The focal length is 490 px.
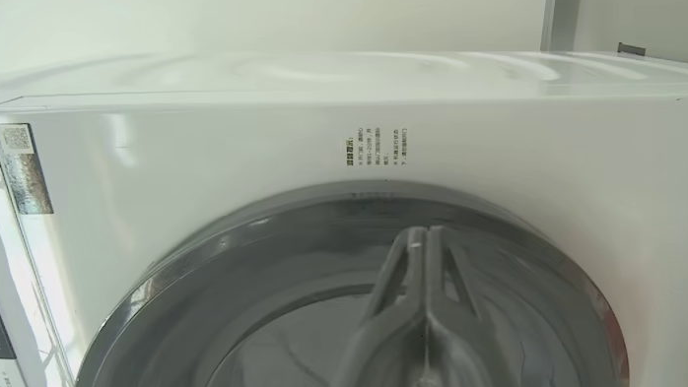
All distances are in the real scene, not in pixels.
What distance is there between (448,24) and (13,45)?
753mm

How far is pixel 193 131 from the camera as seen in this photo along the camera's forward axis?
386 millimetres

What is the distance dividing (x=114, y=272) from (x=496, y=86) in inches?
13.94

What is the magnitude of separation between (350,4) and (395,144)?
2.016 feet

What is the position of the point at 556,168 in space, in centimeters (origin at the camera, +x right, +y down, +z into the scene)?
(17.7, -2.2, 38.4)

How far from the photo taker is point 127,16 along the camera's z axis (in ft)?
3.058

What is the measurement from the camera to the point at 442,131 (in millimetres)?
379

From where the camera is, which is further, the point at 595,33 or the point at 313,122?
the point at 595,33

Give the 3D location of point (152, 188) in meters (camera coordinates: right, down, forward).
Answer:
(-0.140, -0.003, 0.400)

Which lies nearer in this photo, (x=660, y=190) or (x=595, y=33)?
(x=660, y=190)

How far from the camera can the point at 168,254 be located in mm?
412

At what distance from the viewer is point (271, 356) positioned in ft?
1.518

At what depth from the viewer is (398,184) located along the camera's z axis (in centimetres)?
38.4

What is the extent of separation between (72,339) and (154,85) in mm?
227

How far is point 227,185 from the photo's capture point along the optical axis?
397mm

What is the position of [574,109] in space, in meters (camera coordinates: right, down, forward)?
(0.186, -0.070, 0.371)

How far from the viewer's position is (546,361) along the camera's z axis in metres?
0.417

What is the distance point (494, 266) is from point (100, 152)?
0.309 metres

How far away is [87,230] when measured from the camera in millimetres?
413

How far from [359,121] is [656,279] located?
0.315 meters
